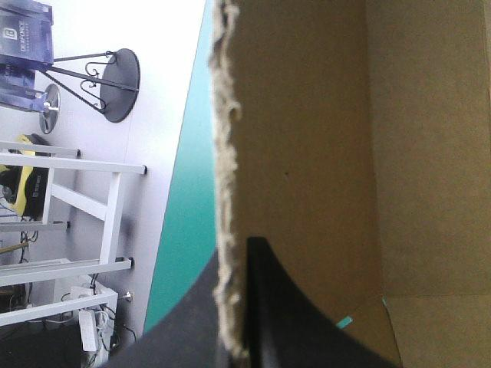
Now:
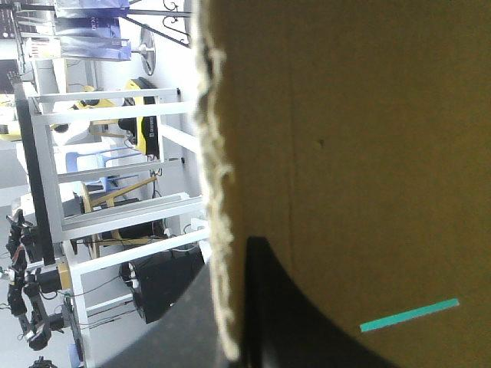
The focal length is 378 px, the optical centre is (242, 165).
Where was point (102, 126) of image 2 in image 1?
out of view
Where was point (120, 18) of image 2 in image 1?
[37, 72]
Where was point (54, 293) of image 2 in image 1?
out of view
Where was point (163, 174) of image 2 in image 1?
[38, 240]
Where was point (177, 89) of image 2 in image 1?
[78, 150]
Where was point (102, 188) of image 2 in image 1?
out of view
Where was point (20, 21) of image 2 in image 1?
out of view
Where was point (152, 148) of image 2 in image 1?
[33, 209]
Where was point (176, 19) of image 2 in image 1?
[94, 84]
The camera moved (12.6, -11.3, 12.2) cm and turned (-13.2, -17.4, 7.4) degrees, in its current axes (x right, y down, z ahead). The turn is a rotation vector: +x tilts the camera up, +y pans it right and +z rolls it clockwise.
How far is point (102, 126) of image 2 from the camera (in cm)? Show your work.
Same point in image 1: out of view, so can't triangulate
Depth by eye ≈ 455.7 cm
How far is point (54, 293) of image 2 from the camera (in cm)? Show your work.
Same point in image 1: out of view, so can't triangulate
Depth by eye ≈ 196.3 cm
